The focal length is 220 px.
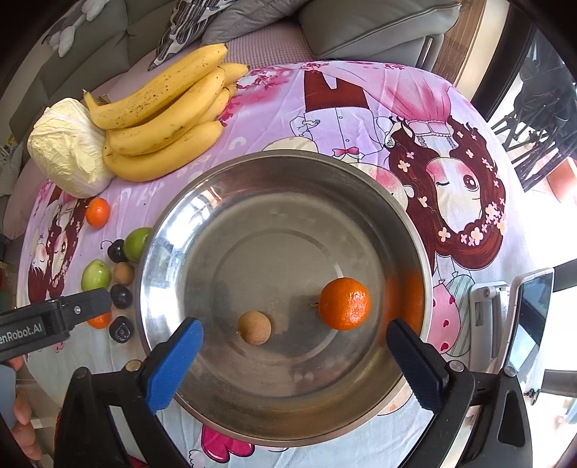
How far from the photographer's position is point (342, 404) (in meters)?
0.14

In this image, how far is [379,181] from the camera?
0.19 m

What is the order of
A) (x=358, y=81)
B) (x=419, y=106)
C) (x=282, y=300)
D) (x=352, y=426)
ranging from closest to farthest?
(x=352, y=426)
(x=282, y=300)
(x=419, y=106)
(x=358, y=81)

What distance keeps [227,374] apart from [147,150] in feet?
0.82

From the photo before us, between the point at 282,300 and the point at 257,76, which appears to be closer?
the point at 282,300

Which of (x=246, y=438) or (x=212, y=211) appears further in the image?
(x=212, y=211)

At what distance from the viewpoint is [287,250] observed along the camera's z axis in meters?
0.19

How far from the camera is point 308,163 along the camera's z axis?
17.5 centimetres

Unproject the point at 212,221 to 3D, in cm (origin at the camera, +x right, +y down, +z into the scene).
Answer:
(-7.5, -3.1, 19.8)

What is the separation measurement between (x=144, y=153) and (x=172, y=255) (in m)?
0.14

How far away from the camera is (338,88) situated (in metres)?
0.24

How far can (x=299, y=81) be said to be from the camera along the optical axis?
0.821 ft

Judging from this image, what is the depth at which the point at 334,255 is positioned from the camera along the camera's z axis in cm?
18.3

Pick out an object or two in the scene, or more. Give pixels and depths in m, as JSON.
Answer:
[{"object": "bowl", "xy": [159, 252], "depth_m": 0.173}]

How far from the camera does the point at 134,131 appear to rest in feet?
0.58

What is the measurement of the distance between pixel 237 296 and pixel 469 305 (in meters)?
0.22

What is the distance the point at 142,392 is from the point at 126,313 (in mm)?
195

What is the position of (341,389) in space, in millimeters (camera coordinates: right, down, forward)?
(39, 108, 150)
